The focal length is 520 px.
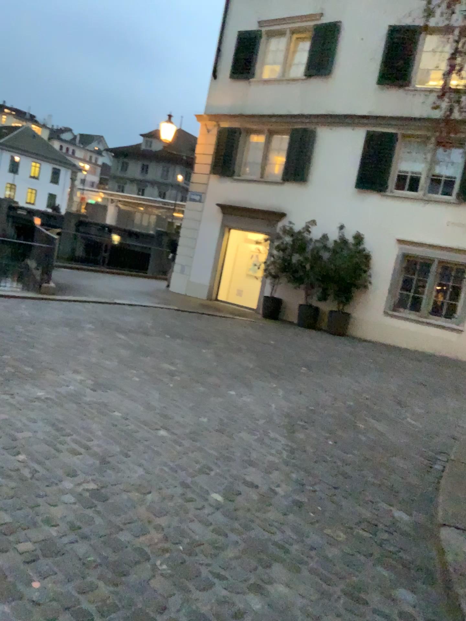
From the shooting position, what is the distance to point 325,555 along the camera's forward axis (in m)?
2.46

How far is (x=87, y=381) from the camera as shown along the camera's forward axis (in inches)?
192

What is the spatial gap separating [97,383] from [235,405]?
1310mm

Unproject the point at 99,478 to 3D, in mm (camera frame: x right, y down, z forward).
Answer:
(-733, 963, 2867)

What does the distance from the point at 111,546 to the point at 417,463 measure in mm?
2917

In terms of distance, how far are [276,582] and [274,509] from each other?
2.26ft

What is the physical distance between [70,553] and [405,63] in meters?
3.21

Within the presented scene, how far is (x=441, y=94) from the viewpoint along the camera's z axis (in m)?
3.27

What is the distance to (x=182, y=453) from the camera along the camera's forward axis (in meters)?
3.45

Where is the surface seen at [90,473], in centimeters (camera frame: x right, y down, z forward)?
(-80, 95, 291)

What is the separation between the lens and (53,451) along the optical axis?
312cm

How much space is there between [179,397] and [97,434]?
1369 millimetres

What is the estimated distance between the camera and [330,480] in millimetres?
3471

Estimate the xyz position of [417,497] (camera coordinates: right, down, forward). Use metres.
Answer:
(1.26, 1.32, 3.53)

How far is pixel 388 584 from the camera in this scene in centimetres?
231

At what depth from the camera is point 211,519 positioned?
2.62 m

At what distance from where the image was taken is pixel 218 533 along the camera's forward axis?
2.49 metres
